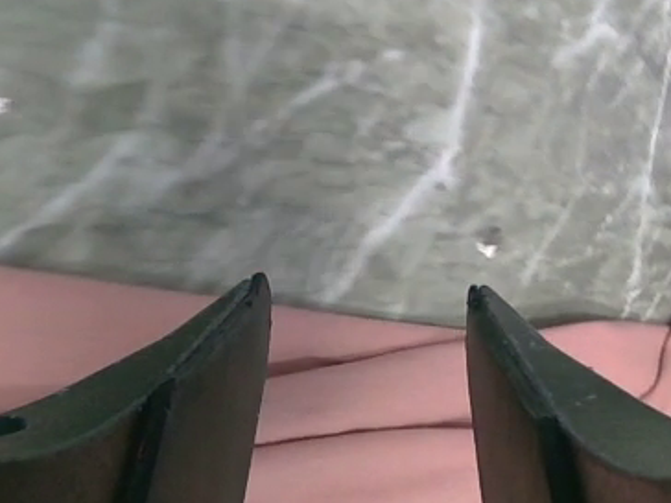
For the log: distance between point (520, 233) and point (201, 389)?
[A] 2 cm [B] 21 cm [C] 9 cm [D] 4 cm
[B] 21 cm
Is point (520, 233) nearer than 40 cm to the camera or not?
[A] No [B] Yes
[B] Yes
Please estimate how far point (277, 139) lies from point (69, 441).
[A] 6 cm [B] 3 cm [C] 16 cm [D] 10 cm
[C] 16 cm
point (277, 139) vs point (201, 389), which is further away
[A] point (277, 139) [B] point (201, 389)
[A] point (277, 139)
Is the distance from the camera to point (152, 175) greater than the distance to point (157, 494)?
[A] No [B] Yes
[B] Yes
camera to point (69, 441) distance pls
[A] 3 cm [B] 7 cm [C] 2 cm [D] 4 cm
[B] 7 cm
